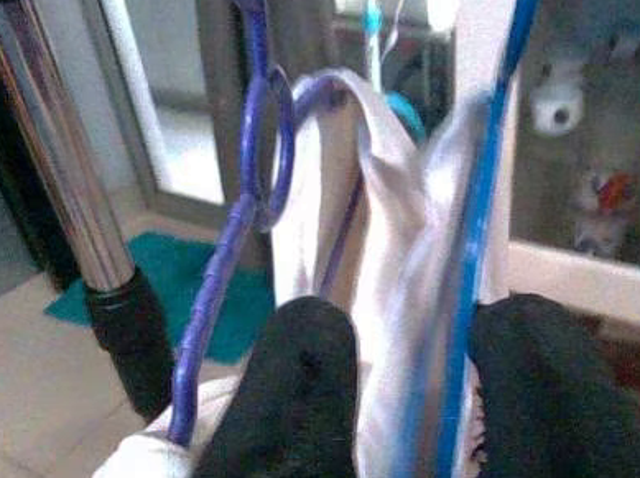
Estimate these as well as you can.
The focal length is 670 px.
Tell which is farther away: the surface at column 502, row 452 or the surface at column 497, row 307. surface at column 497, row 307
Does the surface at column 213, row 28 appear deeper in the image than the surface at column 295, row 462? Yes.
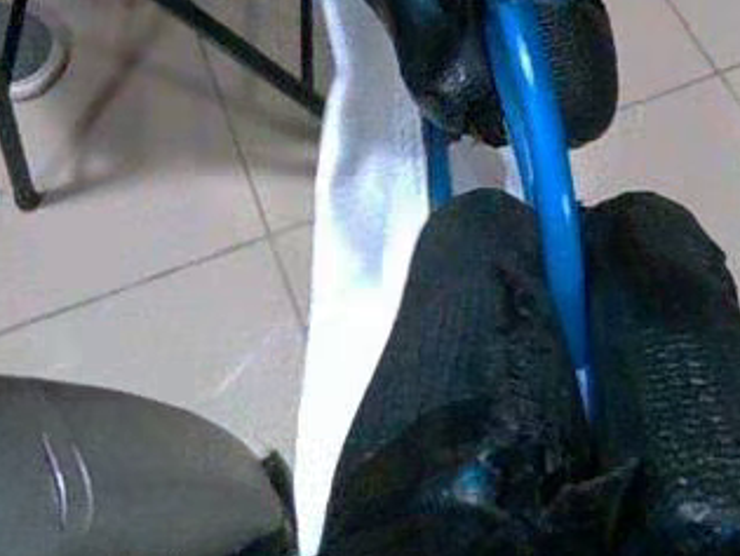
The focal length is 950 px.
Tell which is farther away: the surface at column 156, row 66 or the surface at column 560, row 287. surface at column 156, row 66
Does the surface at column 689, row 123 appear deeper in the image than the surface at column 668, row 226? Yes.
